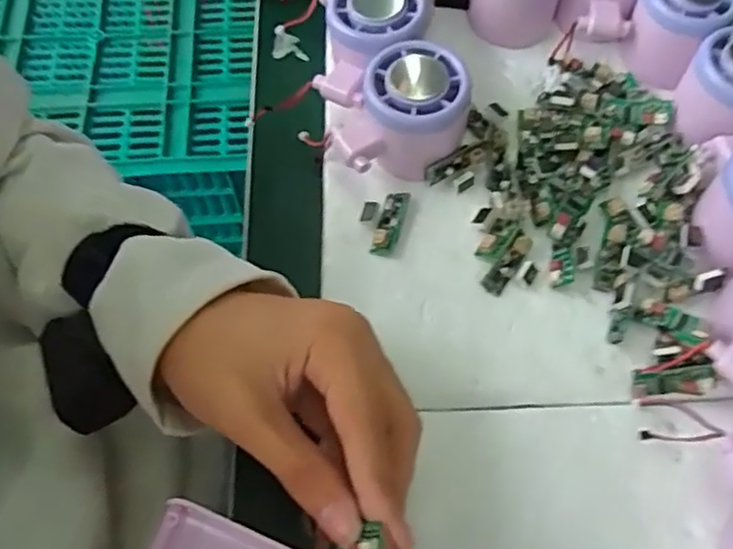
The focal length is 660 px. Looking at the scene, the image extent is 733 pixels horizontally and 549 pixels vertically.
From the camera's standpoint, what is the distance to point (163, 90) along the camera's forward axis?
33.82 inches

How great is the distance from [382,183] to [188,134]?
0.53 meters

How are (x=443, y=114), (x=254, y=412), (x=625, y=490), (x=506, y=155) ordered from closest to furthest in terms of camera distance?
(x=254, y=412), (x=625, y=490), (x=443, y=114), (x=506, y=155)

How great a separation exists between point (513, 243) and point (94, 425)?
0.22m

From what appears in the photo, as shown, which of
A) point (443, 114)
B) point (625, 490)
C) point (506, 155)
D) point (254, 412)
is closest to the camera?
point (254, 412)

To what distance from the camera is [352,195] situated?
377 mm

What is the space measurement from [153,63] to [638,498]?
814mm

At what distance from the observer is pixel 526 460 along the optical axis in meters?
0.31

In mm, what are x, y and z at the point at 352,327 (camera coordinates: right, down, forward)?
(-5, 22, 271)

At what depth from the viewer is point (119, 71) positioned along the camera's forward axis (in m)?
0.87

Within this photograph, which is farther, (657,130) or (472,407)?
(657,130)

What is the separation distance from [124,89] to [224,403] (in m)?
0.71

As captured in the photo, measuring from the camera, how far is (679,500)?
0.29m

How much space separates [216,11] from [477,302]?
72.9 cm

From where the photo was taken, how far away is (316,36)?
0.43 meters

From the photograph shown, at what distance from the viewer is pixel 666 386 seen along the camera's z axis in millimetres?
310

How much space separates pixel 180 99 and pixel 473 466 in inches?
26.86

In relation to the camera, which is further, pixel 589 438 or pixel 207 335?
pixel 589 438

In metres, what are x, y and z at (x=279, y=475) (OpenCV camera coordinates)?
(-0.033, 0.079, 0.261)

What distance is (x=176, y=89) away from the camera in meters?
0.85

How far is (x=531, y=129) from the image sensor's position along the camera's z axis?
0.38 metres

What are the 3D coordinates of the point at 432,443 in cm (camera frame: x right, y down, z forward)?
(3.2, 8.2, 31.6)

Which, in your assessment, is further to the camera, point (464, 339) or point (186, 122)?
point (186, 122)
